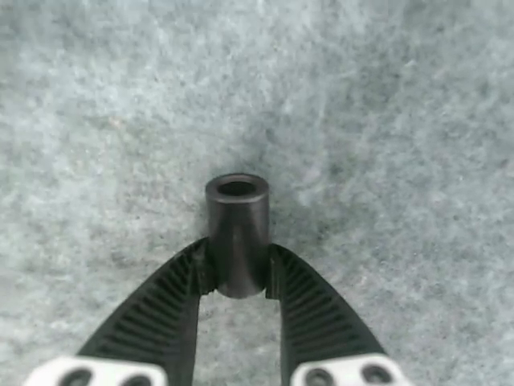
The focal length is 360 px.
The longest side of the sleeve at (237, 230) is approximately 4cm.
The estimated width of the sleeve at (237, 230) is 2cm.
